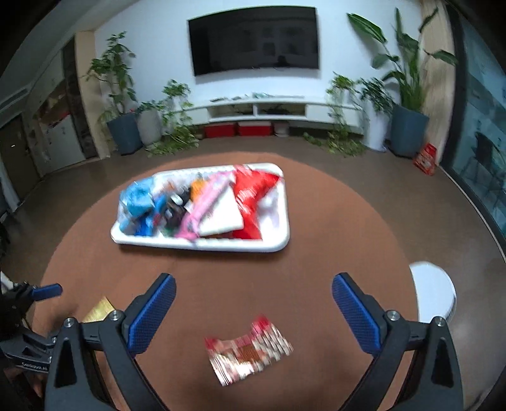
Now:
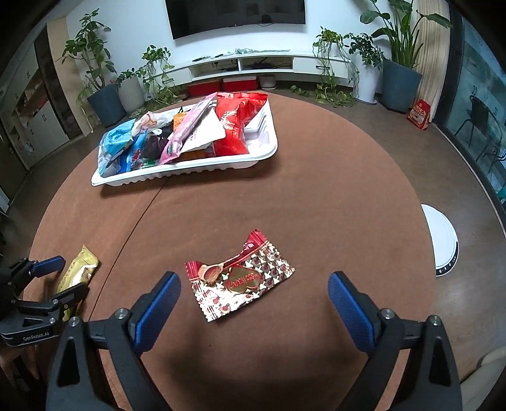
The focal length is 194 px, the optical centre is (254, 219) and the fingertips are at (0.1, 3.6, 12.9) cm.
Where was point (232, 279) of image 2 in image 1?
[241, 353]
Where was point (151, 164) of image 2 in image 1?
[170, 234]
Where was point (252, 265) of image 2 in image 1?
[258, 344]
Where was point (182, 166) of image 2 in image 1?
[200, 244]
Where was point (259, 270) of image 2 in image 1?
[263, 348]
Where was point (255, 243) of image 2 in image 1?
[261, 326]
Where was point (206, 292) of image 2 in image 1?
[219, 359]
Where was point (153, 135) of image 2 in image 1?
[172, 202]
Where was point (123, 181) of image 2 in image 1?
[143, 244]
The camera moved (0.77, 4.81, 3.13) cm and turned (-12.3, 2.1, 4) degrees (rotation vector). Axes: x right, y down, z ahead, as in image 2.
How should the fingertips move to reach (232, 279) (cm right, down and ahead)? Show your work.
Same point in image 1: (241, 353)
Lens distortion: too large to triangulate
Depth ≈ 14.1 cm
Right of the camera ≈ -1.6 cm
Down from the camera ≈ 4.6 cm
From the fingertips = (right, down, depth) − fingertips = (-1.6, 4.6, 14.1) − (0.1, 3.6, 12.9) = (-1.7, 1.0, 1.2) cm
If I closed now, would that point be between the fingertips? maybe
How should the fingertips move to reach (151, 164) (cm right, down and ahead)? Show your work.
Same point in image 1: (170, 234)
Lens distortion: too large to triangulate
Depth ≈ 23.9 cm
Right of the camera ≈ -14.5 cm
Down from the camera ≈ -7.8 cm
From the fingertips = (right, down, depth) − fingertips = (-14.5, -7.8, 23.9) − (0.1, 3.6, 12.9) = (-14.6, -11.4, 11.0) cm
If I closed now, would that point be between the fingertips? no
